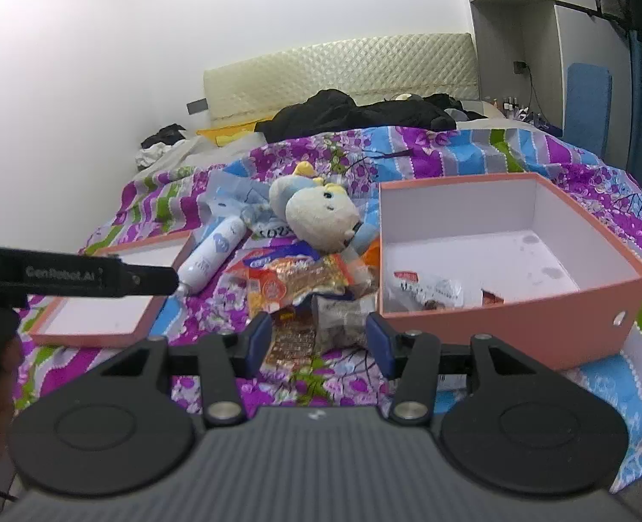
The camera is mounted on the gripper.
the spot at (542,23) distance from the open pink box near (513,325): 83.6 inches
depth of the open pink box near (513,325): 9.5 inches
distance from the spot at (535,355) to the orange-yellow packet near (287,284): 13.0 inches
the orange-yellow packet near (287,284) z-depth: 17.5 inches
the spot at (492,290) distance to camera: 16.6 inches
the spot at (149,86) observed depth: 74.3 inches
